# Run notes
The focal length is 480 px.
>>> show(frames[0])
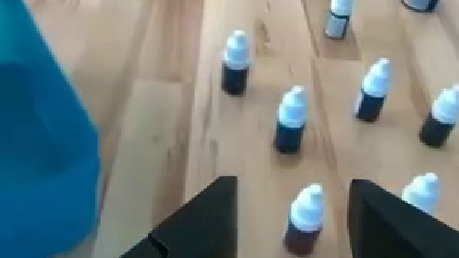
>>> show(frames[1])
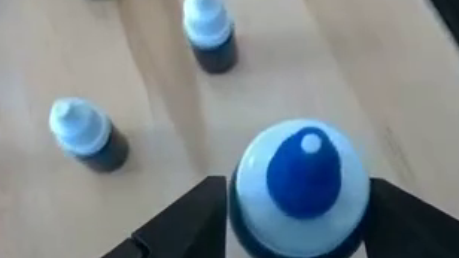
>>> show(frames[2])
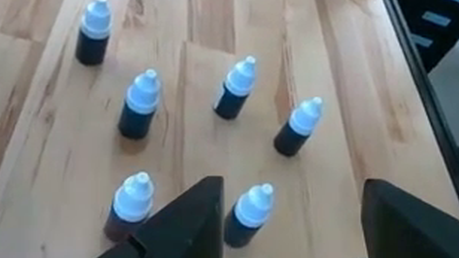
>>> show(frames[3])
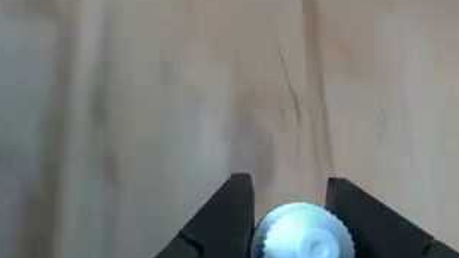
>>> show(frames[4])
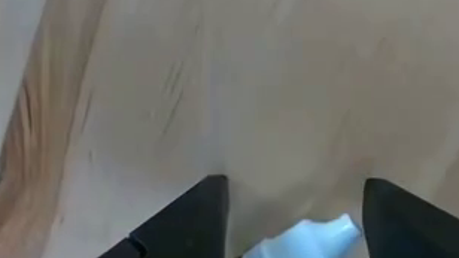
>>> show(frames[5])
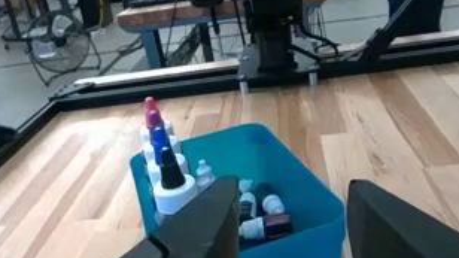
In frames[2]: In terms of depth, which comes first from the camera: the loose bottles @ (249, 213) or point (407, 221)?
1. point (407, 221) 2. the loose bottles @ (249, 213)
1
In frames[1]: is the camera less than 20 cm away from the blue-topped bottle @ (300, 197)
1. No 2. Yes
2
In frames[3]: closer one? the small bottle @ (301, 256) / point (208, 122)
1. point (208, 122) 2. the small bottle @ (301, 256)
2
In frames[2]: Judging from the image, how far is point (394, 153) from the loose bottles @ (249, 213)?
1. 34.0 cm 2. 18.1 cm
2
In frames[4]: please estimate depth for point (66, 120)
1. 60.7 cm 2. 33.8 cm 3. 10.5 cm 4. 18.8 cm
3
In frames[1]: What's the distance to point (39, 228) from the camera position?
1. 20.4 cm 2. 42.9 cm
1
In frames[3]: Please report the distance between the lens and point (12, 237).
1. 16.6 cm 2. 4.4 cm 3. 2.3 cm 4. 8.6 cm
1
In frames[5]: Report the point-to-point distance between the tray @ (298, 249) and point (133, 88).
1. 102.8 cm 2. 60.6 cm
2
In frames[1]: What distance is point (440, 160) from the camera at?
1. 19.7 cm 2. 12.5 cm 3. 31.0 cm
1
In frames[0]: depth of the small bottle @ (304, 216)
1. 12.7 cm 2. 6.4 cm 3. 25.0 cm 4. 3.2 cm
3
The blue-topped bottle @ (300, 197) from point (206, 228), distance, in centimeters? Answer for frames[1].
2.2 cm
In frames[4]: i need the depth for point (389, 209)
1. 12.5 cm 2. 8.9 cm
2
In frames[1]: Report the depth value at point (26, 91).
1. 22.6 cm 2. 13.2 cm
1
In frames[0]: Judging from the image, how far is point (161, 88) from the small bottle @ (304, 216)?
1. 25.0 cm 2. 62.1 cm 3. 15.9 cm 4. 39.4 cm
3
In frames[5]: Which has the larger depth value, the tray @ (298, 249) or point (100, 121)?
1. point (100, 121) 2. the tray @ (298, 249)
1
